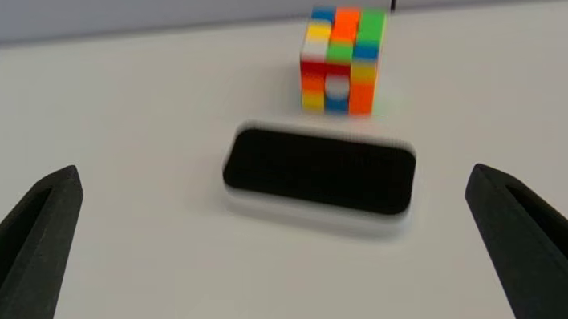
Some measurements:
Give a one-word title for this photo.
Tabletop

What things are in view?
A colorful puzzle cube and a black-topped white object sit on a pale surface, with dark gripper fingers at the sides.

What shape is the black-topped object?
It is a long rectangle with rounded corners.

What distance separates the spot at pixel x=237, y=282 from the camera?
About 341 millimeters

Are the camera and the spot at pixel x=184, y=96 more than 200 millimeters apart? (Y/N)
Y

I'd like the distance from the camera to the cube near x=342, y=59.
About 383 millimeters

